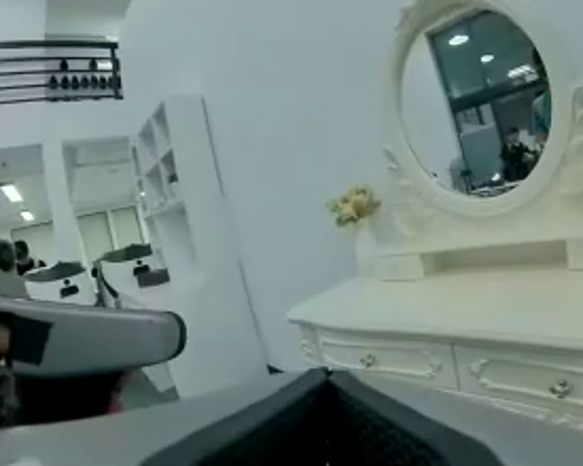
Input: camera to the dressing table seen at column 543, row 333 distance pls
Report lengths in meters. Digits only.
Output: 0.394
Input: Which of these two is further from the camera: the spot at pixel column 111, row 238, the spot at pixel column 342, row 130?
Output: spot at pixel column 111, row 238
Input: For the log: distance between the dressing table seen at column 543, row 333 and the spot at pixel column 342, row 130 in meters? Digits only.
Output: 0.917
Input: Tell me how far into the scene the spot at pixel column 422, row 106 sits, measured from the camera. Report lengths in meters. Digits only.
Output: 0.877
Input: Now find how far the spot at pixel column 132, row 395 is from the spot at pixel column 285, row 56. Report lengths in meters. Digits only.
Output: 2.437
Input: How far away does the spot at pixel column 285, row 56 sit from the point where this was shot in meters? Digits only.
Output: 1.260
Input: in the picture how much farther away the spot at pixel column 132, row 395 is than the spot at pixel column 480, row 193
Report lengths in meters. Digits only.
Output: 1.358
